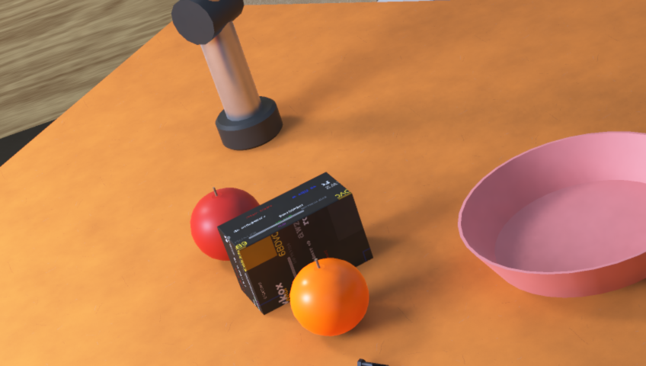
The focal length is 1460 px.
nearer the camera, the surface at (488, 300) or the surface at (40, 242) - The surface at (488, 300).
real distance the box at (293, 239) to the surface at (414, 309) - 0.5 ft.
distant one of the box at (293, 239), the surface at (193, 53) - The surface at (193, 53).
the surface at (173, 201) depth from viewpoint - 5.6 ft.
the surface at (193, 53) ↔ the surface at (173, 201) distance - 1.4 ft.
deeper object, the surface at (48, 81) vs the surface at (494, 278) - The surface at (48, 81).
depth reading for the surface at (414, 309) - 4.6 ft.
